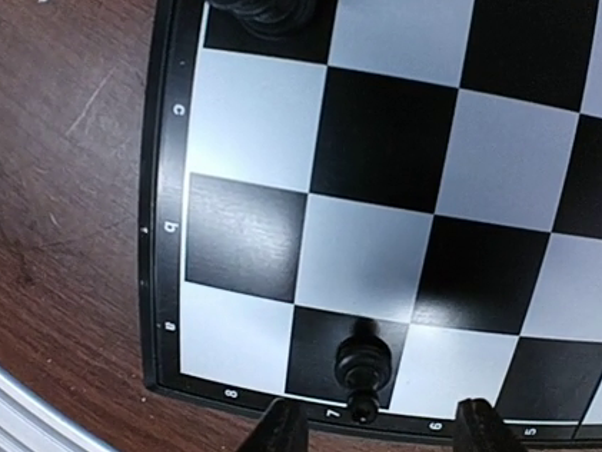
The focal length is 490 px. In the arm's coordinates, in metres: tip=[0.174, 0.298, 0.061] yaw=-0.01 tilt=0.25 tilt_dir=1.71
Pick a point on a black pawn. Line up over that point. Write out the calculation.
Black pawn: pixel (362, 355)
Where the gripper would land: (383, 347)
Gap right in the image ≈ -0.006 m
Gap up in the image ≈ -0.001 m
Image right, in the arm's axes = (cos(yaw), sin(yaw)) = (cos(-0.01), sin(-0.01)) = (1.000, -0.010)
Image up, in the arm's axes = (-sin(yaw), cos(yaw)) = (0.010, 1.000)
Move = gap right × image right + gap up × image up = -0.006 × (1.000, -0.010) + (-0.001) × (0.010, 1.000) = (-0.006, -0.001) m
Goal = tip + move = (0.174, 0.298) + (-0.006, -0.001) = (0.168, 0.297) m
Distance to move = √((-0.006)² + (-0.001)²) = 0.006 m
Already lined up (within 0.02 m)? 0.006 < 0.02, so yes
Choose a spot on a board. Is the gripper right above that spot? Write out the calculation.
Board: pixel (531, 148)
Where the gripper would land: (383, 347)
Gap right in the image ≈ 0.036 m
Gap up in the image ≈ 0.053 m
Image right, in the arm's axes = (cos(yaw), sin(yaw)) = (cos(-0.01), sin(-0.01)) = (1.000, -0.010)
Image up, in the arm's axes = (-sin(yaw), cos(yaw)) = (0.010, 1.000)
Move = gap right × image right + gap up × image up = 0.036 × (1.000, -0.010) + 0.053 × (0.010, 1.000) = (0.037, 0.053) m
Goal = tip + move = (0.174, 0.298) + (0.037, 0.053) = (0.211, 0.351) m
Distance to move = √(0.037² + 0.053²) = 0.065 m
Lined up (within 0.02 m)? 0.065 ≥ 0.02, so no
